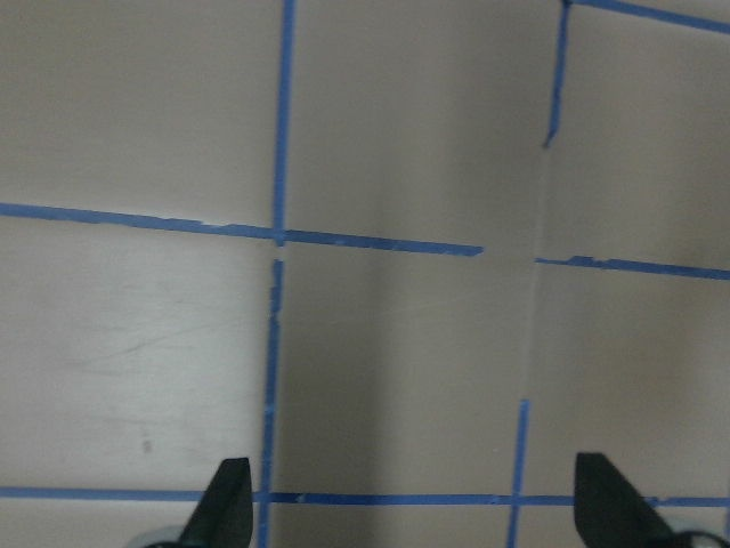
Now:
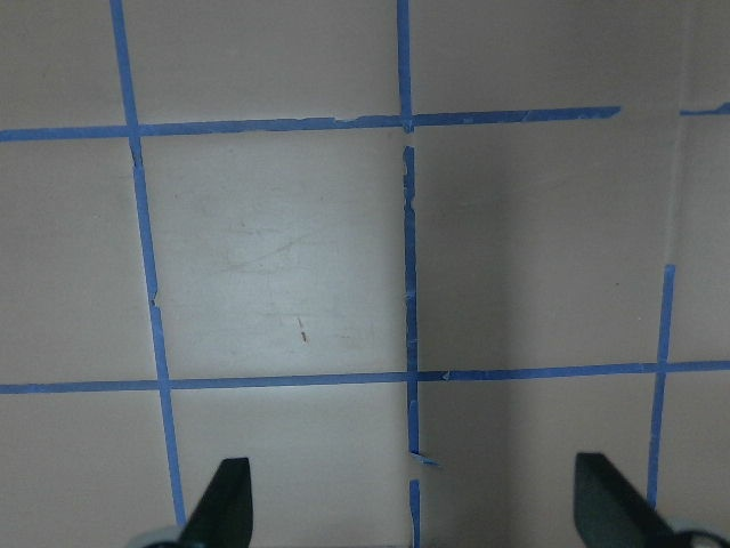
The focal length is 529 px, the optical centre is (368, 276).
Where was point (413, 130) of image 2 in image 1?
[284, 244]
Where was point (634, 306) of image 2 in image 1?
[490, 437]
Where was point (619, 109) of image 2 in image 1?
[482, 249]
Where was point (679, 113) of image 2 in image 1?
[539, 257]
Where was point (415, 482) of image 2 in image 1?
out of view
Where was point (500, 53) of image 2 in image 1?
[376, 181]
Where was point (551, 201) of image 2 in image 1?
[416, 327]
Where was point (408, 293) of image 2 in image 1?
[267, 408]
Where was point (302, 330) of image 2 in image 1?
[145, 439]
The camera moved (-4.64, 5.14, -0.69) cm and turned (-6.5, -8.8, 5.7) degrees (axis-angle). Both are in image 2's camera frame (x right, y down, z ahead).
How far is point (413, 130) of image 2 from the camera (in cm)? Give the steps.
Match in image 1: (284, 244)
Lens distortion: small
Corrected for the turn = (284, 244) rotated by (6.5, 8.8, -5.7) degrees = (360, 188)
Shift in y = 188 − 130 = 58 px
Pixels from centre = 188 − 276 = -88 px
Depth = (focal length × move down − pixels from centre × move ahead) / shift = (529 × 5.14 − (-88) × (-0.69)) / 58 = (2719.06 − 60.72) / 58 = 2658.34 / 58 = 45.8 cm
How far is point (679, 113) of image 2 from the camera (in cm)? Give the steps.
Match in image 1: (539, 257)
Lens distortion: small
Corrected for the turn = (539, 257) rotated by (6.5, 8.8, -5.7) degrees = (631, 171)
Shift in y = 171 − 113 = 58 px
Pixels from centre = 171 − 276 = -105 px
Depth = (focal length × move down − pixels from centre × move ahead) / shift = (529 × 5.14 − (-105) × (-0.69)) / 58 = (2719.06 − 72.45) / 58 = 2646.61 / 58 = 45.6 cm
